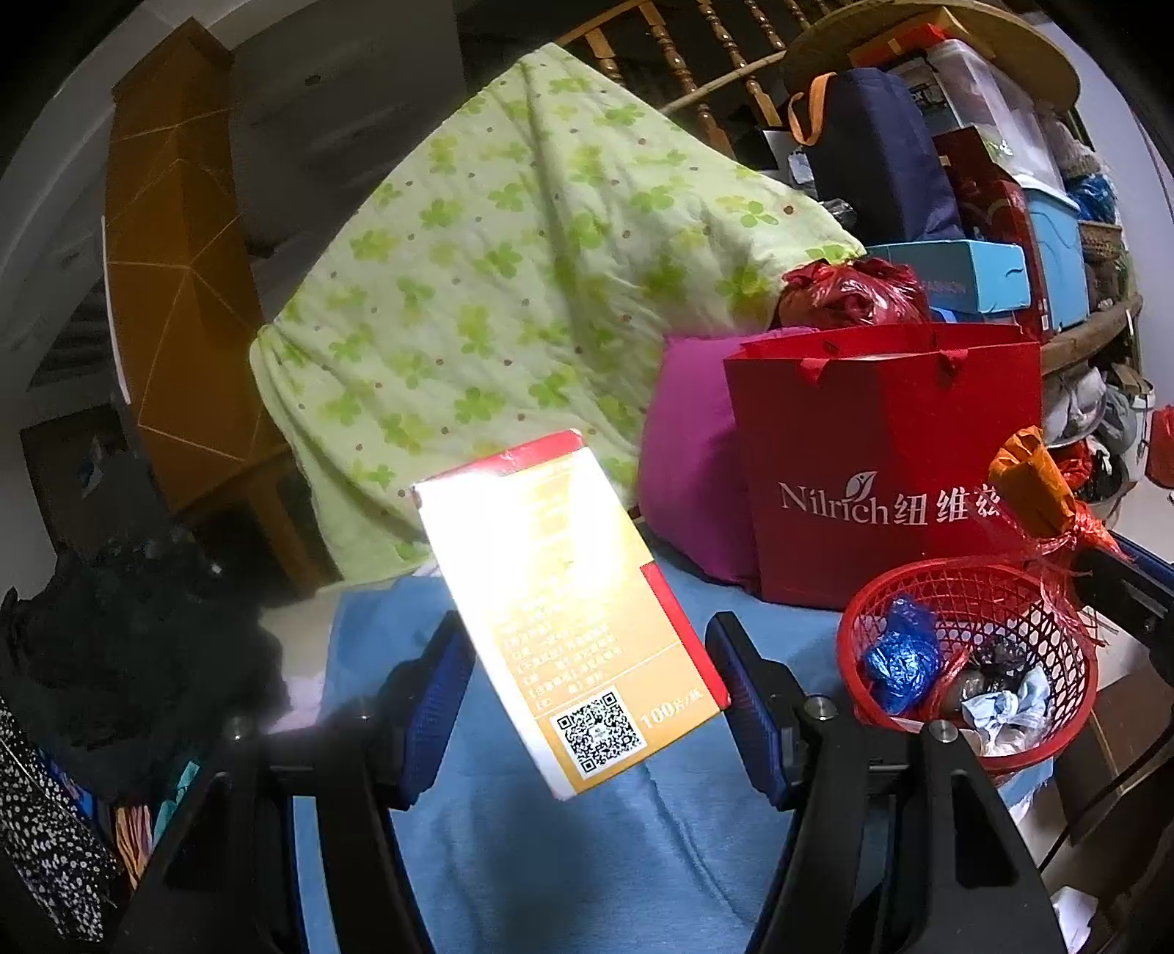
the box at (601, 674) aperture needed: 4 centimetres
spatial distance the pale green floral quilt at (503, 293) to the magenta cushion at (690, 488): 75 centimetres
